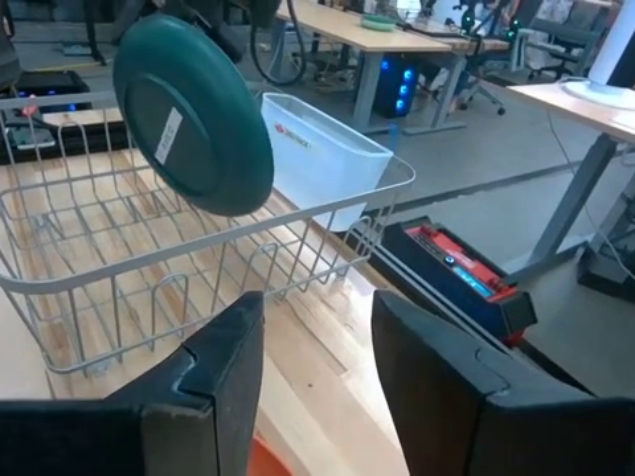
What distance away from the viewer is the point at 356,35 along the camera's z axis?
269.6 centimetres

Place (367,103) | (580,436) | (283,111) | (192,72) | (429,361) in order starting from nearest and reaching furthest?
(580,436) < (429,361) < (192,72) < (283,111) < (367,103)

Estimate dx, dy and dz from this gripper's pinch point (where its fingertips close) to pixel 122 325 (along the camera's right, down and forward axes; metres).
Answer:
(-0.187, 0.065, 0.284)

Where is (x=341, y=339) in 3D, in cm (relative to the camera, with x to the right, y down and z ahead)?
(2.3, 10.0, 43.1)

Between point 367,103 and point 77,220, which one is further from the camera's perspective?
point 367,103

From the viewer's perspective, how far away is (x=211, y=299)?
44.1cm

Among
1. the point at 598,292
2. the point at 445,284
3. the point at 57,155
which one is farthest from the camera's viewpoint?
the point at 598,292

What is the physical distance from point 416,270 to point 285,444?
1.163 metres

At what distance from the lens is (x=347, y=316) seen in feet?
1.505

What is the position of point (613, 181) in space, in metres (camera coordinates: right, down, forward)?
(2.002, -0.383, 3.027)

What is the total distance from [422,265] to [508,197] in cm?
152.6

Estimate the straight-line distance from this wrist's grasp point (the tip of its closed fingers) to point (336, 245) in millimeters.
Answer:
431

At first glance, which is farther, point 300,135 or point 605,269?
point 605,269

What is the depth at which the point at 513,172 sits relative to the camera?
9.877 feet

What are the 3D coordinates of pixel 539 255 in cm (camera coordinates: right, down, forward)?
(103.6, 8.3, 208.2)

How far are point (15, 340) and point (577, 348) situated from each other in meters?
1.849

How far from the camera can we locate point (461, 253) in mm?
1426

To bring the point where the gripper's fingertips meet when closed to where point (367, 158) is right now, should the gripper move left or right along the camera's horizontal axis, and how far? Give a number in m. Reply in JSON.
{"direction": "right", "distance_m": 0.046}

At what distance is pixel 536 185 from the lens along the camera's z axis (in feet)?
9.423

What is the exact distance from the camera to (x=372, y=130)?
10.530 feet

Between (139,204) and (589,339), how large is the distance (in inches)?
71.11

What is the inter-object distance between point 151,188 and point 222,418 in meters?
0.584

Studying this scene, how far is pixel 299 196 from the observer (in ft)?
1.673

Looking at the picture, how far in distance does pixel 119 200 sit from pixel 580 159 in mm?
3634

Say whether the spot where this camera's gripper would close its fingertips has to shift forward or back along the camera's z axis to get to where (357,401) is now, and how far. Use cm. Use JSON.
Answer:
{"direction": "forward", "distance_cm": 26.6}

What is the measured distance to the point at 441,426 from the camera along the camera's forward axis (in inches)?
2.80

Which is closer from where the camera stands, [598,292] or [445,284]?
[445,284]
